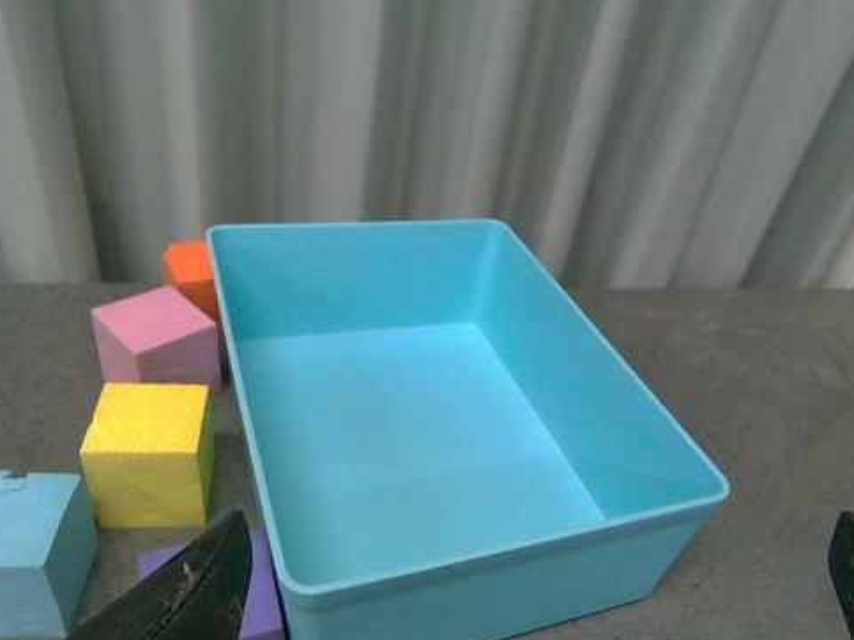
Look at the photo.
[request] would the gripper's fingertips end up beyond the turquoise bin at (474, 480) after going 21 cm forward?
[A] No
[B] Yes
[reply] A
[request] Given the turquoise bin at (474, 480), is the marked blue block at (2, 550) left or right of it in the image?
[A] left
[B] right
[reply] A
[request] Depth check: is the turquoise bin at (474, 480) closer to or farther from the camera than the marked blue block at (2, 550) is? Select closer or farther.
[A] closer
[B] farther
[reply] B
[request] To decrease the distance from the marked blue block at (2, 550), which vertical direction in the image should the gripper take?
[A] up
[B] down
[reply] B
